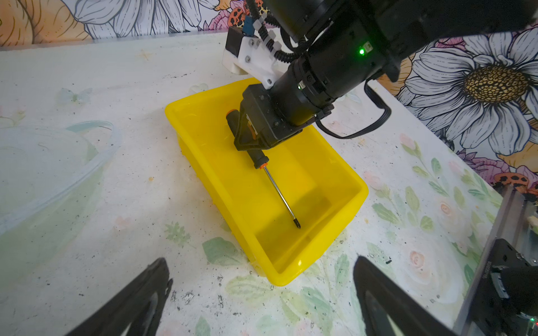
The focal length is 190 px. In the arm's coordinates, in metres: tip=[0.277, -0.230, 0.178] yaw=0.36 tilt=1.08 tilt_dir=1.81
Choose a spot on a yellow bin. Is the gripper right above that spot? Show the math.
Yellow bin: at (324, 190)
Spot straight below the gripper: (230, 288)
Gap right in the image ≈ 0.143 m
Gap up in the image ≈ 0.130 m
Image right, in the arm's axes = (cos(yaw), sin(yaw)) = (cos(0.36), sin(0.36)) = (0.936, 0.352)
Image up, in the arm's axes = (-sin(yaw), cos(yaw)) = (-0.352, 0.936)
Move = gap right · image right + gap up · image up = 0.143 · (0.936, 0.352) + 0.130 · (-0.352, 0.936) = (0.088, 0.172) m
Goal = tip + move = (0.277, -0.230) + (0.088, 0.172) = (0.365, -0.058) m
Distance to move = √(0.088² + 0.172²) = 0.193 m
Lined up (within 0.02 m)? 0.193 ≥ 0.02, so no
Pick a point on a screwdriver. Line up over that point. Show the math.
Screwdriver: at (260, 160)
Spot straight below the gripper: (230, 288)
Gap right in the image ≈ 0.029 m
Gap up in the image ≈ 0.156 m
Image right, in the arm's axes = (cos(yaw), sin(yaw)) = (cos(0.36), sin(0.36)) = (0.936, 0.352)
Image up, in the arm's axes = (-sin(yaw), cos(yaw)) = (-0.352, 0.936)
Move = gap right · image right + gap up · image up = 0.029 · (0.936, 0.352) + 0.156 · (-0.352, 0.936) = (-0.028, 0.156) m
Goal = tip + move = (0.277, -0.230) + (-0.028, 0.156) = (0.249, -0.074) m
Distance to move = √((-0.028)² + 0.156²) = 0.158 m
Lined up before the move (within 0.02 m)? 0.158 ≥ 0.02, so no
